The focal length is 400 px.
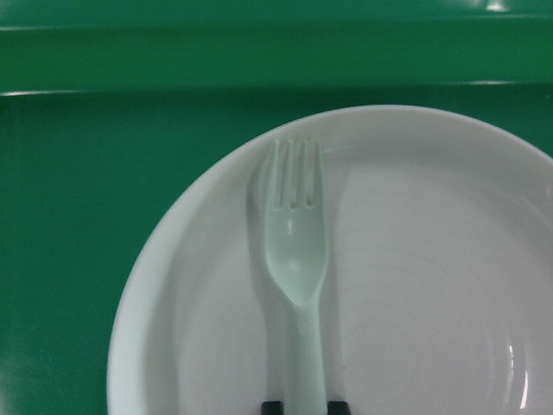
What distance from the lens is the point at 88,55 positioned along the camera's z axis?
0.461 ft

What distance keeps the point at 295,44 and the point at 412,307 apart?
0.329 feet

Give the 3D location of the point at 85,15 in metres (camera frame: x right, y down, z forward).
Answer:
(-0.063, -0.064, 0.131)

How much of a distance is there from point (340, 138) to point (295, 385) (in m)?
0.085

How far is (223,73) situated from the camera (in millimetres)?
147

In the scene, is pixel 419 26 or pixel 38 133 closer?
pixel 419 26

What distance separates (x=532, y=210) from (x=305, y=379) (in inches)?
3.86

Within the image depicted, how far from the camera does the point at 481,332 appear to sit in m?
0.141

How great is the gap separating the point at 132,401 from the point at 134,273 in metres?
0.041

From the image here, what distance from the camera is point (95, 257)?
0.150 meters

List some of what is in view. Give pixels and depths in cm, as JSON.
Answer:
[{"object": "fork", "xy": [296, 251], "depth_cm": 14.2}, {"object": "green tray", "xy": [78, 217], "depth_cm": 15.1}, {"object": "white plate", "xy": [432, 286], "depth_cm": 14.2}]

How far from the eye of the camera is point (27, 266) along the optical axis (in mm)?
150

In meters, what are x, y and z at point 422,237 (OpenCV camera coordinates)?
(0.053, 0.010, 0.144)

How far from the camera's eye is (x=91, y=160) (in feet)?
0.498

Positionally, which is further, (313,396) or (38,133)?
(38,133)

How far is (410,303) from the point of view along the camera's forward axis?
141 millimetres

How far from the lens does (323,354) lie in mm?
141
